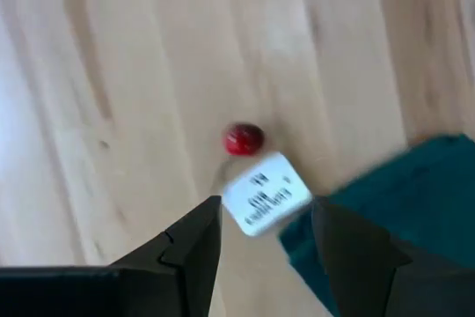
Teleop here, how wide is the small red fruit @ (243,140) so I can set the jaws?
0.023 meters.
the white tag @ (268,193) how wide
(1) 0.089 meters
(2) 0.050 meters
(2) 0.050 meters
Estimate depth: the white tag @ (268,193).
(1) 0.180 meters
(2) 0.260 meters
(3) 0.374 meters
(1) 0.180 meters
